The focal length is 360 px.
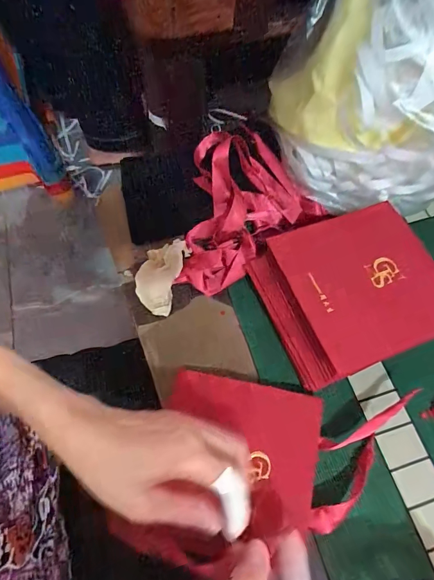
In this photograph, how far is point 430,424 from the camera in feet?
1.12

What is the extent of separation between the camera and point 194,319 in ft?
1.29

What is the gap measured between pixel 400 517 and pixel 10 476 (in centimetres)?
38.2

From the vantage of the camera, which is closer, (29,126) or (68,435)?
(68,435)

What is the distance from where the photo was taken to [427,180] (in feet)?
1.18

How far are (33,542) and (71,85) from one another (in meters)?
1.00

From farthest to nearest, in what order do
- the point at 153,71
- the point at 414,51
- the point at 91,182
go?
the point at 91,182, the point at 153,71, the point at 414,51

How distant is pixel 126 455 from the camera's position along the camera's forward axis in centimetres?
24.2

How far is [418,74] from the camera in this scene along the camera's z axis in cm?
29.5

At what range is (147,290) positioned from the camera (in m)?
0.39

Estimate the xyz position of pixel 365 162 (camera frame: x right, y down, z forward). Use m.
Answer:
(0.142, -0.121, 0.346)

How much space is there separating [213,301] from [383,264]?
17.4cm

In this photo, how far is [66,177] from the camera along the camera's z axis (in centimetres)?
103.5

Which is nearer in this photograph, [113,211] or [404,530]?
[404,530]

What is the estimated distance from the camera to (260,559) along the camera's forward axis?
0.803ft

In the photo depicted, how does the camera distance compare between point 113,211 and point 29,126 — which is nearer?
point 29,126

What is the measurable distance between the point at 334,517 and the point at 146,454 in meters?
0.17

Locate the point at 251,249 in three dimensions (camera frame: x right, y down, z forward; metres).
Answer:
(0.037, -0.044, 0.394)

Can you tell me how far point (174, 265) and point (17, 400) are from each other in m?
0.20

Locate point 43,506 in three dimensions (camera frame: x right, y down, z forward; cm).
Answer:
(-19.6, 24.4, 41.0)

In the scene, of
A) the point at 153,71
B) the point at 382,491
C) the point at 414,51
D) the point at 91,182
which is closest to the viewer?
the point at 414,51

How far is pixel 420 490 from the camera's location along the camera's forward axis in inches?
12.59

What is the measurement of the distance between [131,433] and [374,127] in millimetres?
336
